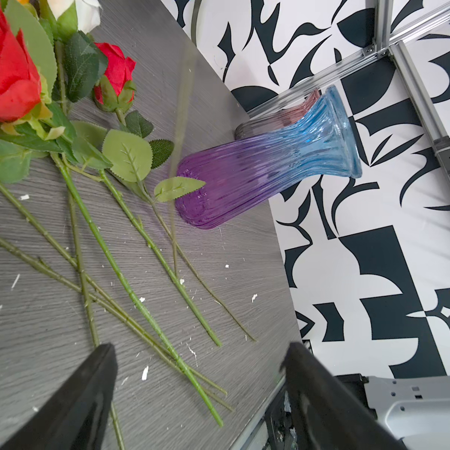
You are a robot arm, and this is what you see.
**Between the purple vase at (x=247, y=169) and the long green rose stem at (x=57, y=160), which has the smaller pixel column number, counting from the image's left edge: the purple vase at (x=247, y=169) or the long green rose stem at (x=57, y=160)?
[A] the long green rose stem
[B] the purple vase**
A

**In the camera's view, which way would the long green rose stem at (x=57, y=160) need to slide to line up with the purple vase at (x=247, y=169): right or left?
[A] left
[B] right**
B

